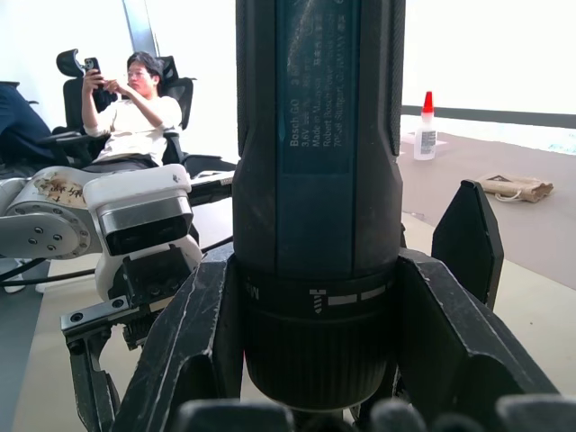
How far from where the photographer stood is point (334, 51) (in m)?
0.065

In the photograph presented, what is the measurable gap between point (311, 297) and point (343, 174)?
0.025 meters

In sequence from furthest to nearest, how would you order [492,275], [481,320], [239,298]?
[492,275]
[239,298]
[481,320]

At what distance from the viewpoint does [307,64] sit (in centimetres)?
6.6

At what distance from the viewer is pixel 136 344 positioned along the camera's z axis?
0.175 m

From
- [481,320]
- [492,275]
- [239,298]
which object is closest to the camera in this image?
[481,320]

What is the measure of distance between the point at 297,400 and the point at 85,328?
0.114 meters

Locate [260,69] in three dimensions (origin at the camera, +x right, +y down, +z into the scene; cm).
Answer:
(-0.6, -2.7, 6.7)

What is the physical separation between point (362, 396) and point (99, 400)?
11.2cm

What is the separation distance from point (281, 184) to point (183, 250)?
134mm

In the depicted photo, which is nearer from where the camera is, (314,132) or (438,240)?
(314,132)

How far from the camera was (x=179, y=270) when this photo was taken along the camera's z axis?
0.180 metres

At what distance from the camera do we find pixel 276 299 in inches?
2.88

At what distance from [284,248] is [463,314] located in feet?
0.113

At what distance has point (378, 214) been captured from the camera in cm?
7.1

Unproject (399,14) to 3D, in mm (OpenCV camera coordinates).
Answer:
(22, -40, 71)

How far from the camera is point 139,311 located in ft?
0.540

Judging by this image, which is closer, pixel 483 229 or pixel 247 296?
pixel 247 296

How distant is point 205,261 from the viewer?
0.080 meters

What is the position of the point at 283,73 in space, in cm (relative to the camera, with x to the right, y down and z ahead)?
(-0.2, -2.6, 6.6)

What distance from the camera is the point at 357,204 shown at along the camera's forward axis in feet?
0.227

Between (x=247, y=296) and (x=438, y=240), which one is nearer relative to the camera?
(x=247, y=296)
